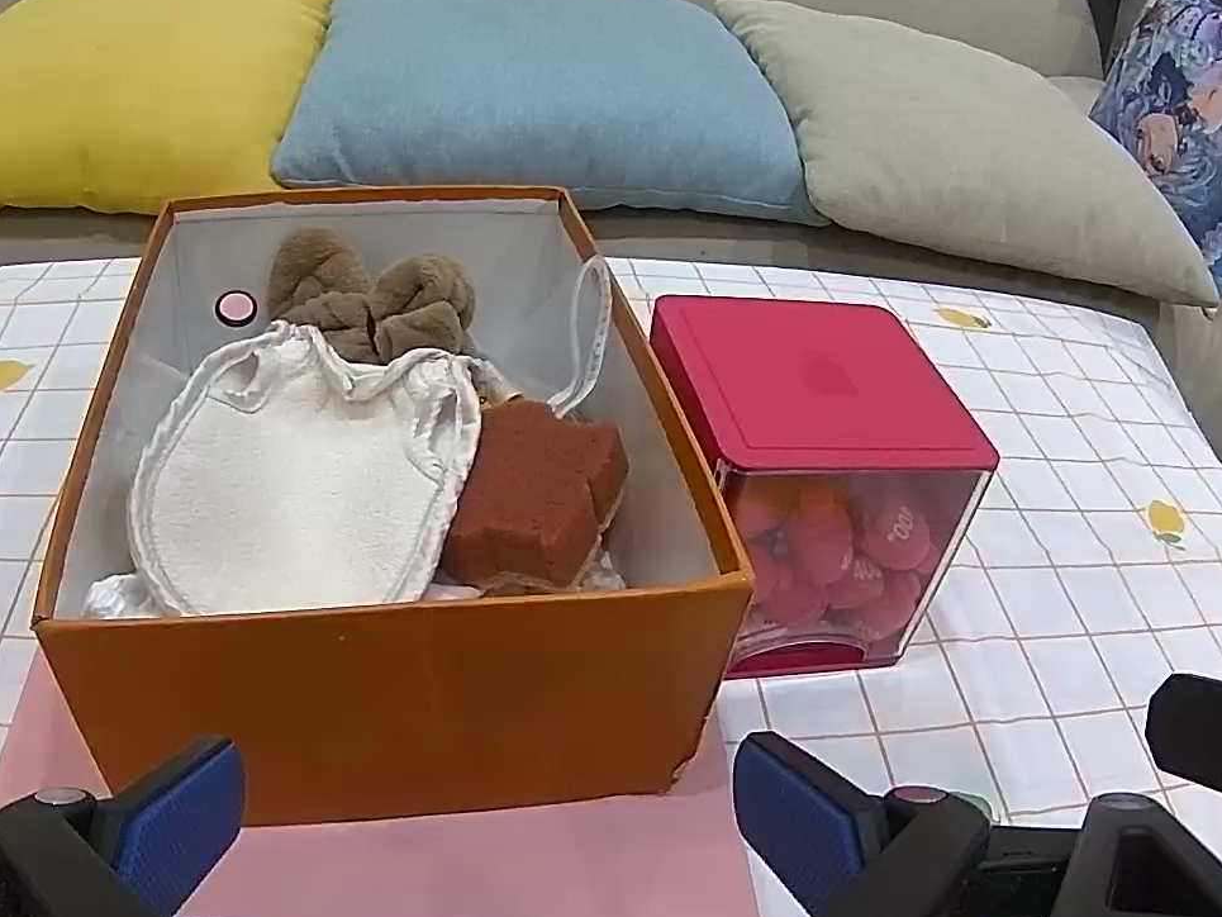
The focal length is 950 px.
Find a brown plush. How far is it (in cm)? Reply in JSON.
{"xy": [427, 302], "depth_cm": 42.5}
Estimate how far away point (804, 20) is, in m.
0.828
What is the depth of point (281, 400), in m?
0.377
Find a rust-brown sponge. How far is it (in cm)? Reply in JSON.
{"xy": [542, 497], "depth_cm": 33.7}
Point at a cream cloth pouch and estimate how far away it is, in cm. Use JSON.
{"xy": [295, 490], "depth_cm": 34.9}
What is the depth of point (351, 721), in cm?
28.6
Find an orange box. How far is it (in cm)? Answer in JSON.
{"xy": [396, 693], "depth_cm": 27.8}
